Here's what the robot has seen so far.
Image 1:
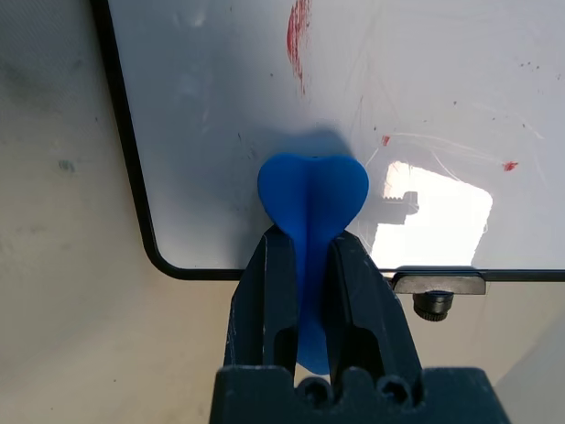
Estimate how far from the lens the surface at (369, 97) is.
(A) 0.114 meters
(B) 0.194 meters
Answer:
(A) 0.114 meters
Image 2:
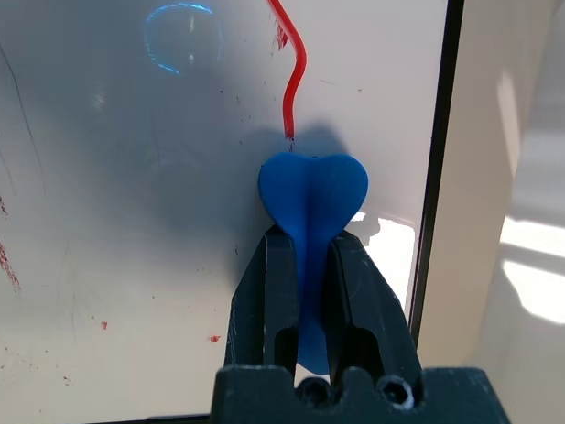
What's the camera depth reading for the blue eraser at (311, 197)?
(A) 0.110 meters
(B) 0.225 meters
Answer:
(A) 0.110 meters
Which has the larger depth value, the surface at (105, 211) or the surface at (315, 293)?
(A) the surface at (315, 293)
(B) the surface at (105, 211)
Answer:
(B) the surface at (105, 211)
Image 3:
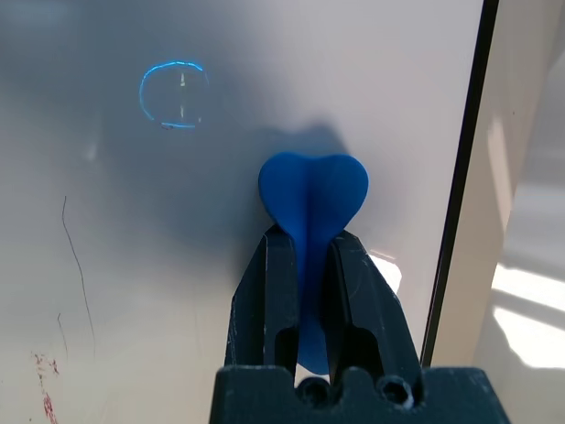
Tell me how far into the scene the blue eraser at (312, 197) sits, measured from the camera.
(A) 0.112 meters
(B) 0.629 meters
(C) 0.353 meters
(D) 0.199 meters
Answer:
(A) 0.112 meters
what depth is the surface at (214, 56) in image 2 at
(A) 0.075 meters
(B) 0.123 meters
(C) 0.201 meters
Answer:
(B) 0.123 meters
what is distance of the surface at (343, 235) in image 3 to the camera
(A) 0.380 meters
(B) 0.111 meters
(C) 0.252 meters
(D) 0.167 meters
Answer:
(B) 0.111 meters
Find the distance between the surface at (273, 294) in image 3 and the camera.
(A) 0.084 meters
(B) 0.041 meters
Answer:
(A) 0.084 meters
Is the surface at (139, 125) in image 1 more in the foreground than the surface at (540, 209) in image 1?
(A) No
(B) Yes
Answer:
(B) Yes
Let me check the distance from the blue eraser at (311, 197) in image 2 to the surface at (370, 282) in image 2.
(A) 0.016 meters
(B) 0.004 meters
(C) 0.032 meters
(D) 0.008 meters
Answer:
(C) 0.032 meters
